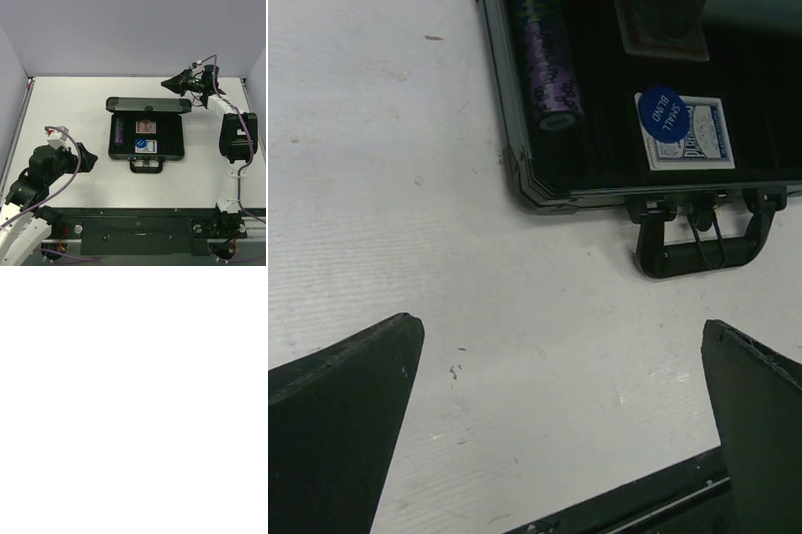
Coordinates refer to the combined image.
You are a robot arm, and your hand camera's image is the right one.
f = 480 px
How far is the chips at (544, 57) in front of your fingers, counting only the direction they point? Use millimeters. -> 246
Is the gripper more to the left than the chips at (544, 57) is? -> No.
